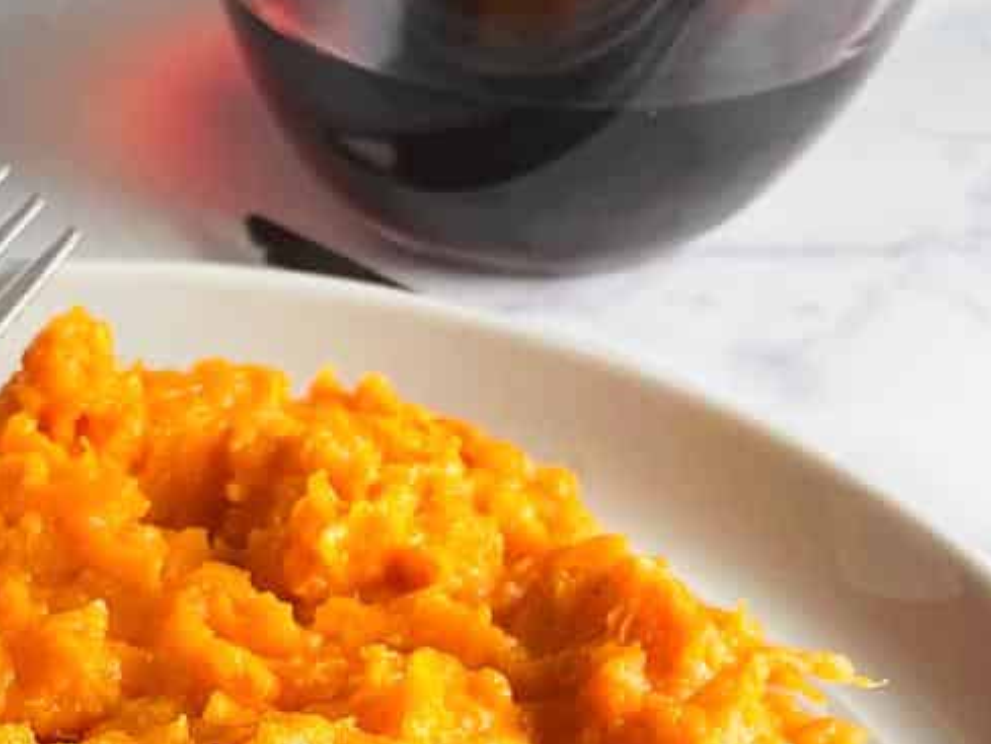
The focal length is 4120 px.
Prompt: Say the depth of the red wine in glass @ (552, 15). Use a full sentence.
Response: The red wine in glass @ (552, 15) lies at roughly 50.4 cm from the camera.

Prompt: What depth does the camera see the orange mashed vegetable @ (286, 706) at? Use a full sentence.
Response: From the viewpoint of this photo, the orange mashed vegetable @ (286, 706) is 43.5 cm away.

